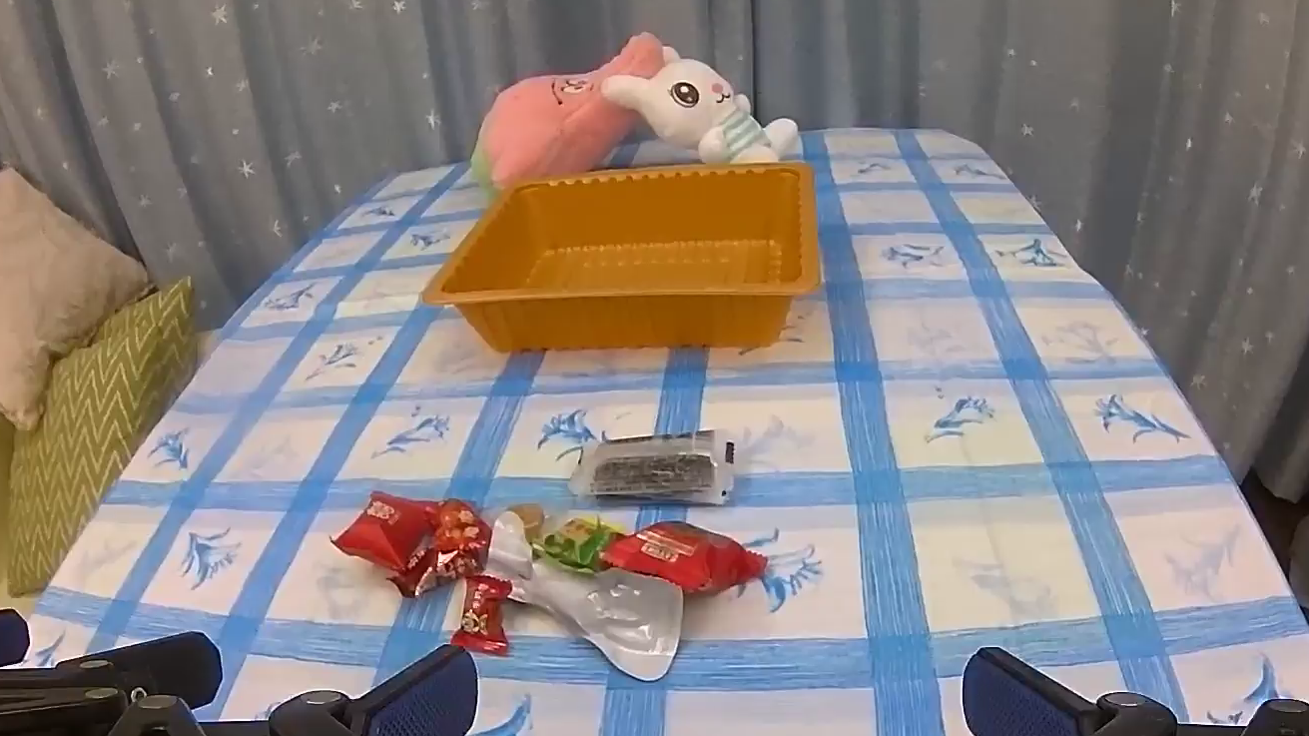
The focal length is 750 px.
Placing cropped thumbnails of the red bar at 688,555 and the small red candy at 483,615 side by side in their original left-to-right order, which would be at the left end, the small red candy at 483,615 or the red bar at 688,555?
the small red candy

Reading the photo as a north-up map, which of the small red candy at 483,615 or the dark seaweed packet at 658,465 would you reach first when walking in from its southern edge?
the small red candy

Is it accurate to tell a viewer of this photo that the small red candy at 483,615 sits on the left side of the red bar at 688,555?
yes

